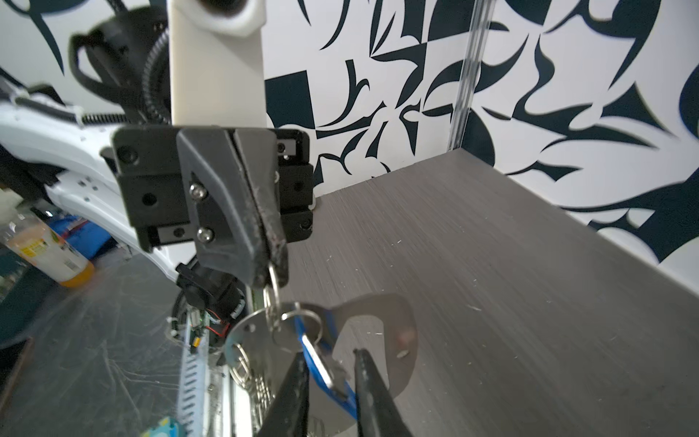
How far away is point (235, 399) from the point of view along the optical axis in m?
0.375

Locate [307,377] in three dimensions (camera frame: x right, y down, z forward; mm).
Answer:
(-9, 49, 83)

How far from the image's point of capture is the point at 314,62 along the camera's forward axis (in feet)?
1.887

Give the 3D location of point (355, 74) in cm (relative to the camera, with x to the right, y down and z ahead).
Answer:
(5.5, -34.9, 62.2)

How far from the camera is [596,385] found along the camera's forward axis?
335mm

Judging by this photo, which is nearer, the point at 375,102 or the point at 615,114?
the point at 615,114

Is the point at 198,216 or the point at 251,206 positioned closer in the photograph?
the point at 251,206

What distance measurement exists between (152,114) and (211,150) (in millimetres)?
102

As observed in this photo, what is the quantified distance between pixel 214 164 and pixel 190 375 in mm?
444

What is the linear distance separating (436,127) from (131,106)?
82.1cm

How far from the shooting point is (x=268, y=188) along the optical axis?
9.8 cm

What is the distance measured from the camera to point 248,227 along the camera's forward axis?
8.2 centimetres

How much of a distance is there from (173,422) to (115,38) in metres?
0.434

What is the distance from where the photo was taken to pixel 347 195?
0.700 metres

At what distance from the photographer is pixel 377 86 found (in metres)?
0.660

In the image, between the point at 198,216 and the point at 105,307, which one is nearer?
the point at 198,216

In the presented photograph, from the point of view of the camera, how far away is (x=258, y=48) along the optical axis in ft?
0.390
